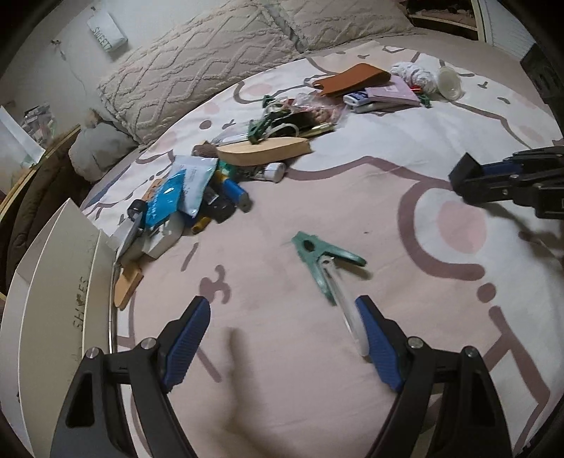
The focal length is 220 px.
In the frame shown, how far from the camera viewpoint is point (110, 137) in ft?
1.80

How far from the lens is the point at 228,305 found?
0.476 feet

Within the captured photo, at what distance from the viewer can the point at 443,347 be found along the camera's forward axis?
0.08 meters

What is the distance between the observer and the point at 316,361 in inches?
4.04

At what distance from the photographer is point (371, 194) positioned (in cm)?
14.6

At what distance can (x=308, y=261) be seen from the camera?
5.24 inches

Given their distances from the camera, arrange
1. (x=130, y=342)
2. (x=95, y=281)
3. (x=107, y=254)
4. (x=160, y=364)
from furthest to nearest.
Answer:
(x=107, y=254)
(x=95, y=281)
(x=130, y=342)
(x=160, y=364)

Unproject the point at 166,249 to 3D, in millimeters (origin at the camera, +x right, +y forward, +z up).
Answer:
(-124, 216, -8)

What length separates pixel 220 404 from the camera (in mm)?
103

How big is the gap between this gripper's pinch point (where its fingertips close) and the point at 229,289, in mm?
43

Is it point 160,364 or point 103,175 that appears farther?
point 103,175

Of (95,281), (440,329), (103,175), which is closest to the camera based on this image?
(440,329)

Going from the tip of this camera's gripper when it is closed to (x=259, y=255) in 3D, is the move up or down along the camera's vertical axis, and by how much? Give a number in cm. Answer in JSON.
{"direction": "up", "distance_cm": 2.5}

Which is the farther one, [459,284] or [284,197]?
[284,197]

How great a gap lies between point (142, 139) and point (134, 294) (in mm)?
638

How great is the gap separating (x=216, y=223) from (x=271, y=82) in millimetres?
328

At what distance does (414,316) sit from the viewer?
95mm

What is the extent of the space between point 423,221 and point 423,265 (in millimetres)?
32

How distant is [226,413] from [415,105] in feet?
1.13

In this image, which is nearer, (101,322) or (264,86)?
(101,322)

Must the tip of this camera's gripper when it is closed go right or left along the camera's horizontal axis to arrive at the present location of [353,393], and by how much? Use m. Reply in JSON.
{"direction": "right", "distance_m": 0.038}

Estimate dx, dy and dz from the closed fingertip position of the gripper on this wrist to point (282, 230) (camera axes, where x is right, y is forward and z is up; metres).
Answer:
(0.003, 0.034, 0.044)

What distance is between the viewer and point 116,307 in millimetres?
194

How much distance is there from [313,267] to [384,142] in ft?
0.46

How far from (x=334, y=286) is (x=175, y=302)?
132 millimetres

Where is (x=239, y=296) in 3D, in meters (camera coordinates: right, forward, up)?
(-0.028, 0.146, -0.038)

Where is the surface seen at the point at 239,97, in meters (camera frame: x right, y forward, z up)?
(-0.078, 0.348, 0.280)
